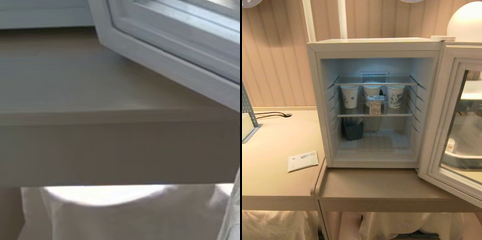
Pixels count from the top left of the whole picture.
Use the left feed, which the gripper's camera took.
Checking: how far is the point at (47, 233) from my camera right now (mm)? A rough figure will do.

1051

Between the point at (77, 230) and the point at (47, 233), how far is it (mm)? A rough figure will do.

285

What's the z-distance of the point at (77, 230) from the camera (mm)? A rough figure will do.

780

Say the depth of the point at (137, 55). (Unit: mm) A rough figure will do.

473

The point at (191, 173) is how far from the camera (mm)? A rough figure will do.

506

